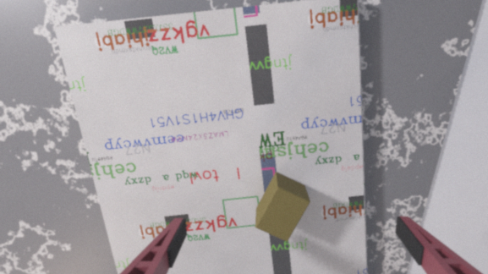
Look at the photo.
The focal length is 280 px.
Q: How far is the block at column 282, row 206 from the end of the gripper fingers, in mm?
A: The block at column 282, row 206 is 18 mm away.
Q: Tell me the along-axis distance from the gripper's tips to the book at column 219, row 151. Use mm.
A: 39 mm or so.
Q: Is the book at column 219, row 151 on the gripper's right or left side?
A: That's left.
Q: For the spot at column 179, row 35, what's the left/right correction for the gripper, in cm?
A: That's 5.6 cm left.
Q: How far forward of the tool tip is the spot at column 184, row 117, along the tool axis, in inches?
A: The spot at column 184, row 117: 1.6 in.
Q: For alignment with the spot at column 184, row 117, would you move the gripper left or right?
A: Left.
